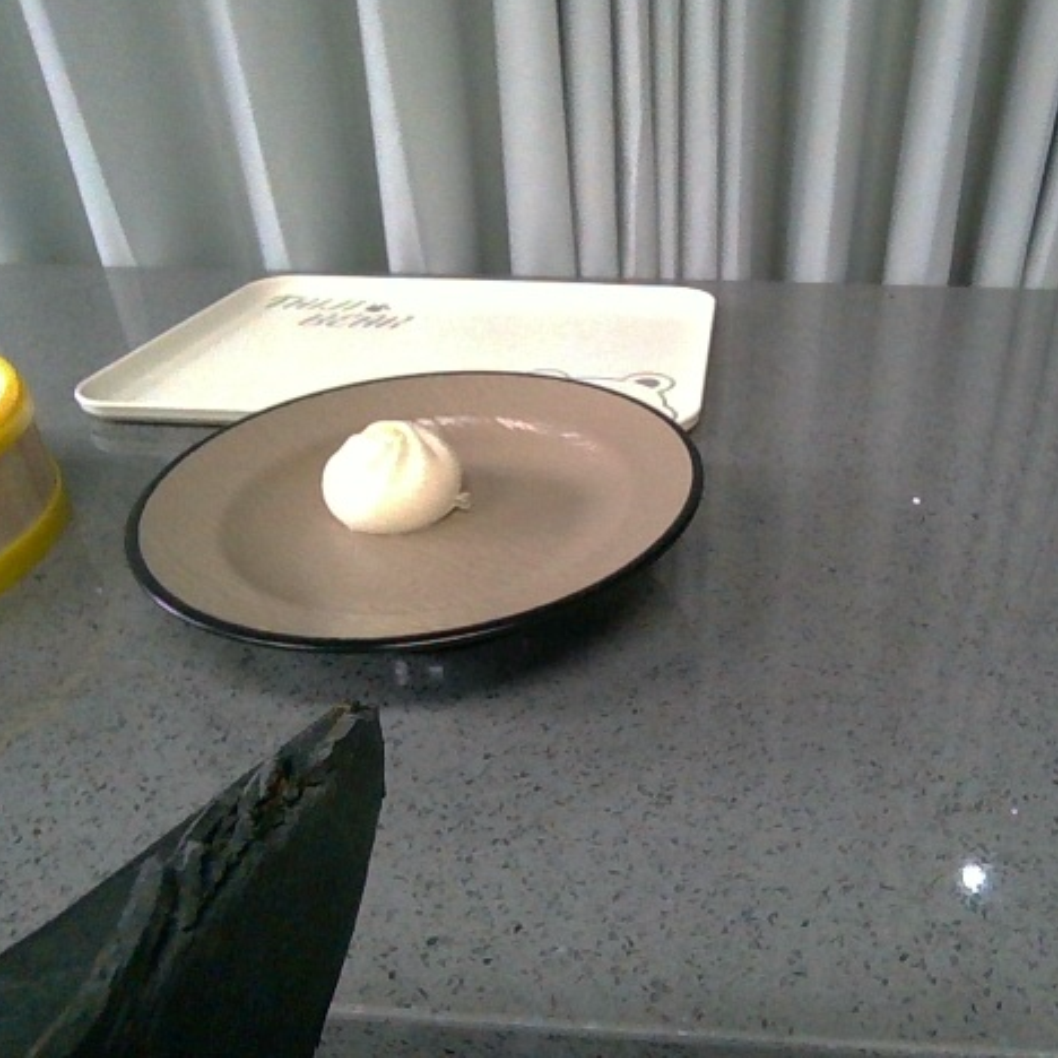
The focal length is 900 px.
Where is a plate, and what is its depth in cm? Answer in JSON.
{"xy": [582, 482], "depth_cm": 40.9}
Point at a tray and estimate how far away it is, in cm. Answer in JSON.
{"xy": [290, 335], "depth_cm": 65.4}
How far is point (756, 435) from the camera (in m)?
0.52
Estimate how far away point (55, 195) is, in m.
0.83
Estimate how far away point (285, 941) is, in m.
0.08
